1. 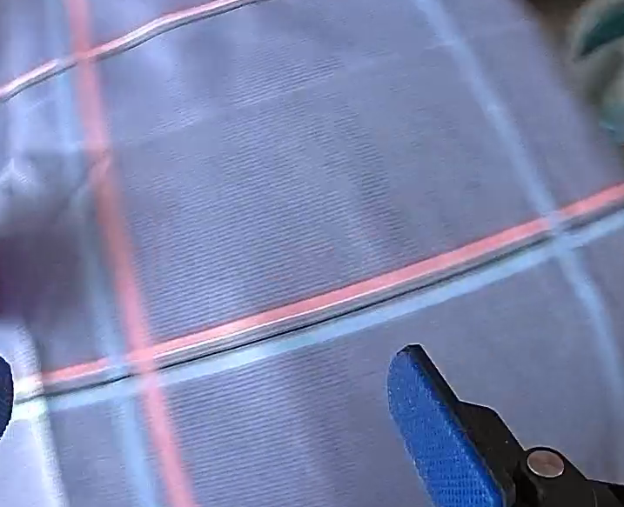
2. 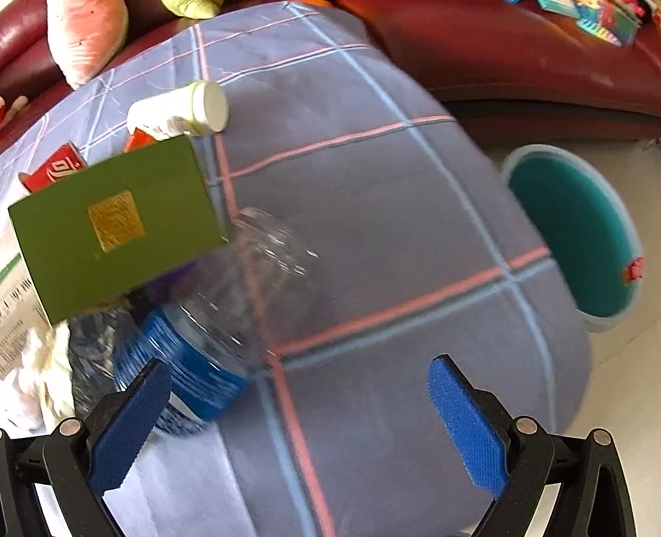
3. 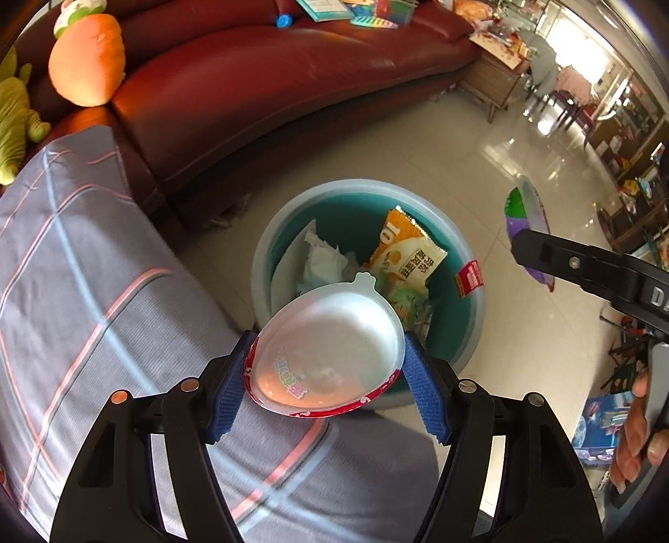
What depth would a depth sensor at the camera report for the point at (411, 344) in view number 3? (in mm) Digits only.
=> 101
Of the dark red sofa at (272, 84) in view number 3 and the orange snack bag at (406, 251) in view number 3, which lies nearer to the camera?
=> orange snack bag
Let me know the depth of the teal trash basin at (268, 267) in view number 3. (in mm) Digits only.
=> 232
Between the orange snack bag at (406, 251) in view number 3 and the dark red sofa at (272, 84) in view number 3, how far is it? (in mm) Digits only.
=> 421
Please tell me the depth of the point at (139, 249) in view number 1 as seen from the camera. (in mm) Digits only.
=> 197
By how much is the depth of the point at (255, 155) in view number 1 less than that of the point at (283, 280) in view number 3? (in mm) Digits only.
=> 64
